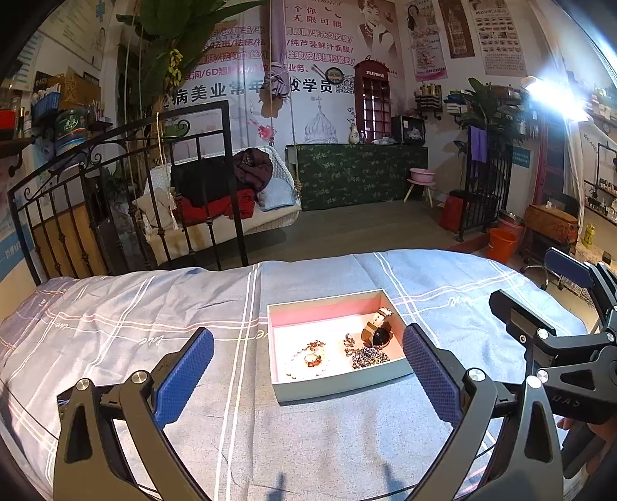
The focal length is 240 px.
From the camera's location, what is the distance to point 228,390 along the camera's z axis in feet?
0.952

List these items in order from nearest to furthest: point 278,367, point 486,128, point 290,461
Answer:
point 290,461, point 278,367, point 486,128

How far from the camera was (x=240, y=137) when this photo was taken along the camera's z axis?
235.2cm

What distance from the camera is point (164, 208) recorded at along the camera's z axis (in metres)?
1.379

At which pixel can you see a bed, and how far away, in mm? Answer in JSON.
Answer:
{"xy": [116, 328], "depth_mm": 379}

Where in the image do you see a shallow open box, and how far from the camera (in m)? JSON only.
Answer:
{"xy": [339, 389], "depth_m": 0.271}

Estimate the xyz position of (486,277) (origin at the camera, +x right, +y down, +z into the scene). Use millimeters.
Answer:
(434, 43, 456)

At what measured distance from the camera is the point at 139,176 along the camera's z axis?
1.708 metres

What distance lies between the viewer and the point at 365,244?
1.811m

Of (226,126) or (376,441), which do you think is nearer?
(376,441)

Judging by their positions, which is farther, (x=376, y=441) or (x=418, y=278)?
(x=418, y=278)

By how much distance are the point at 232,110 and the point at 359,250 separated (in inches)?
81.27

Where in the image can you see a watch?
(380, 332)

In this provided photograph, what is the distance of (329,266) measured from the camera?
0.568m

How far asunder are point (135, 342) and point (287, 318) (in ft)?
1.033

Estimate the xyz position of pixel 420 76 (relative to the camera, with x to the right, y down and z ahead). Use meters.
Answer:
(1.614, -2.650, 2.363)

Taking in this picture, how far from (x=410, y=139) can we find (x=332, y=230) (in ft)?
6.467

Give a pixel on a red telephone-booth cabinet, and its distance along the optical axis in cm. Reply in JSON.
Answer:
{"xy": [372, 100], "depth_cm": 261.5}

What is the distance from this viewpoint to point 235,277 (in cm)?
54.6

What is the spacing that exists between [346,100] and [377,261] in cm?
291.9

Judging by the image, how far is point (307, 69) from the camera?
87.70 inches
